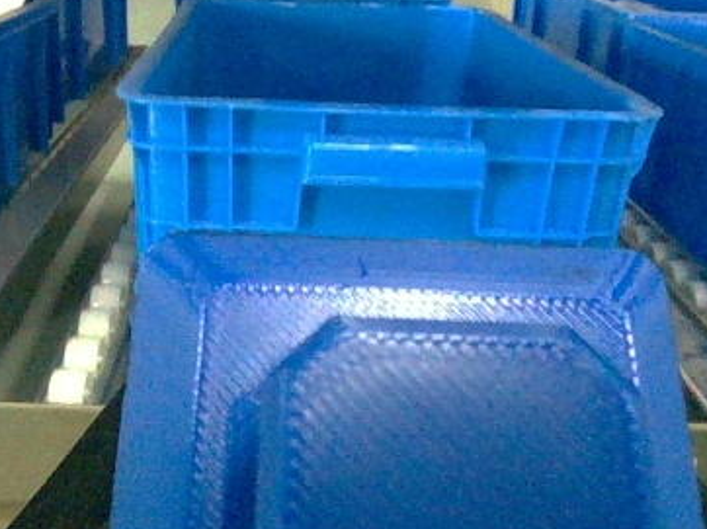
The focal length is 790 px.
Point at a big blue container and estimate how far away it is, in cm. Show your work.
Pixel: (290, 120)
Opposite edges: (131, 125), (653, 122)
Size in the image = sqrt((653 - 131)^2 + (125 - 122)^2) = 522 px
True size: about 30.1 cm
Distance = focal length * true size / size in the image = 790 * 30.1 / 522 = 45.6 cm
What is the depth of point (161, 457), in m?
0.06
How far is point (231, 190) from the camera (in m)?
0.47
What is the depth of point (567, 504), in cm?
6.1
